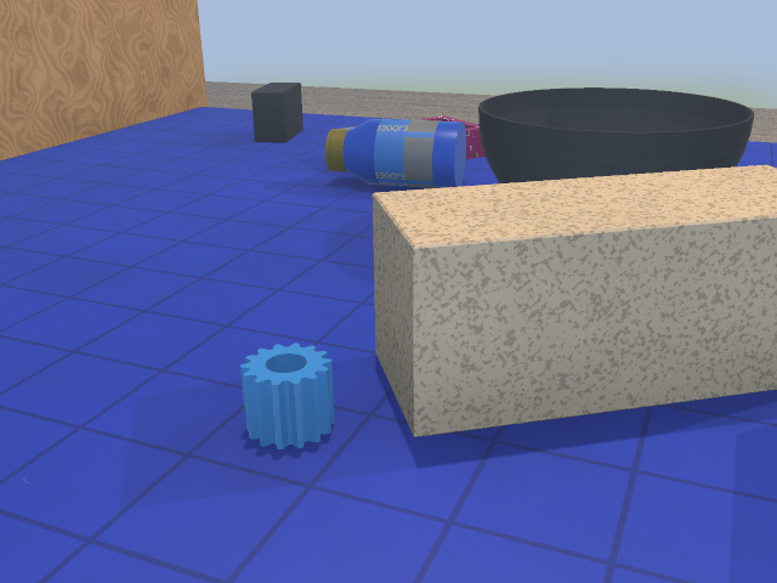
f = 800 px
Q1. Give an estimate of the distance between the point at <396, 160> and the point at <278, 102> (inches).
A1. About 8.0 in.

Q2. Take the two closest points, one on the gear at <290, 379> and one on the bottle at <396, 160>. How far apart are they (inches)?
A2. About 11.1 in.

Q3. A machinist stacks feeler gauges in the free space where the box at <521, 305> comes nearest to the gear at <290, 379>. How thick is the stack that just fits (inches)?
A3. About 1.0 in.

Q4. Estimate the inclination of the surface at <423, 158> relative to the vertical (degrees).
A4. About 6 degrees.

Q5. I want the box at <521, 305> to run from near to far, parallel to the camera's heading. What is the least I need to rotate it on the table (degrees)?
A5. About 78 degrees.

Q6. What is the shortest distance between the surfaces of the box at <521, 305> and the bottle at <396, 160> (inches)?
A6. About 8.6 in.

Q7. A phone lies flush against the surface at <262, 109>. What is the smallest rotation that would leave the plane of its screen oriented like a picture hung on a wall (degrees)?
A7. About 0 degrees.

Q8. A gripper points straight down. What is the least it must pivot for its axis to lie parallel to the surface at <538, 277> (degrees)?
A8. About 0 degrees.

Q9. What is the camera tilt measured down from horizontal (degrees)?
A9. About 22 degrees.

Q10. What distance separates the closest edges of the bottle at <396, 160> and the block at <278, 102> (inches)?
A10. About 5.3 in.

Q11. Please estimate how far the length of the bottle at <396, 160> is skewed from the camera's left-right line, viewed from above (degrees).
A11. About 15 degrees.

